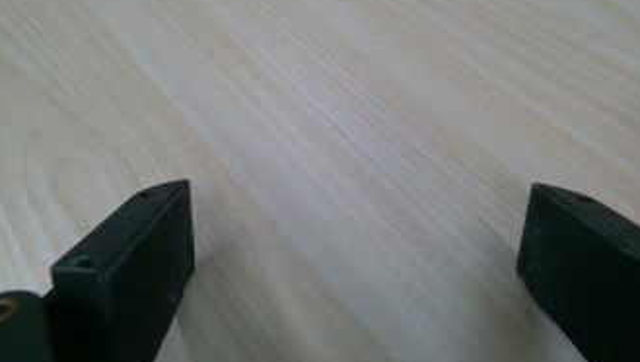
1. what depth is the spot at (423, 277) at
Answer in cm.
10.2 centimeters
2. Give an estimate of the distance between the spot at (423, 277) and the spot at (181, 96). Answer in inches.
3.4 inches
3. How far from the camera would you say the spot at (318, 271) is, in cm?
10.2 centimeters
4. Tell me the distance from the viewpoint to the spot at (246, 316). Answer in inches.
3.8 inches
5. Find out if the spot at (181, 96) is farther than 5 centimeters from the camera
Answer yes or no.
yes
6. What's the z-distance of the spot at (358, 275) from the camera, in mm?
102 millimeters
